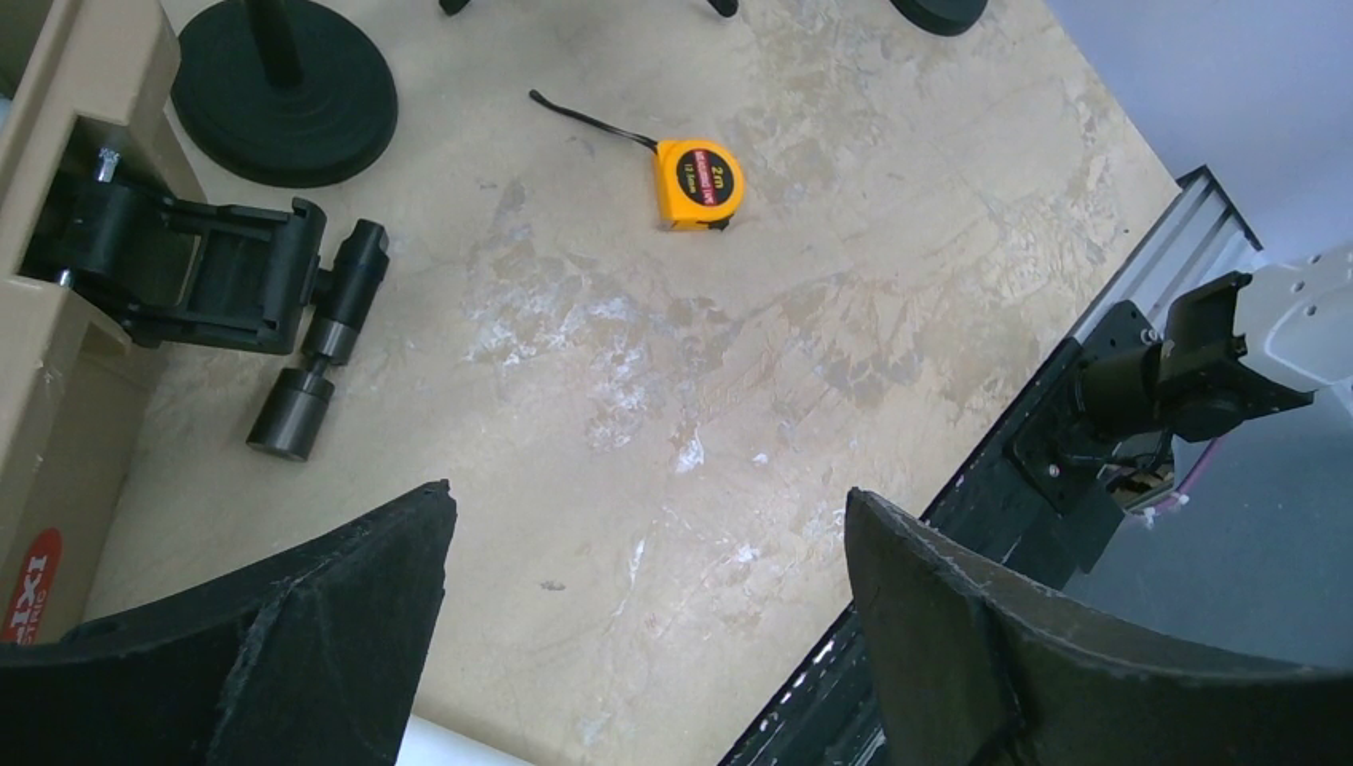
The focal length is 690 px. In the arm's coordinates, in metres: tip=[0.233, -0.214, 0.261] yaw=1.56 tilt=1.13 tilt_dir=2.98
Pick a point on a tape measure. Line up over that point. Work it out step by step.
Tape measure: at (698, 174)
Going straight down, the gripper lands at: (524, 543)
Gap right in the image ≈ 0.091 m
Gap up in the image ≈ 0.231 m
Image right, in the arm's axes = (cos(yaw), sin(yaw)) = (cos(1.56), sin(1.56)) = (0.011, 1.000)
Image up, in the arm's axes = (-sin(yaw), cos(yaw)) = (-1.000, 0.011)
Move = gap right × image right + gap up × image up = 0.091 × (0.011, 1.000) + 0.231 × (-1.000, 0.011) = (-0.230, 0.094) m
Goal = tip + move = (0.233, -0.214) + (-0.230, 0.094) = (0.003, -0.120) m
Distance to move = √((-0.230)² + 0.094²) = 0.248 m
Already lined up (within 0.02 m)? 0.248 ≥ 0.02, so no
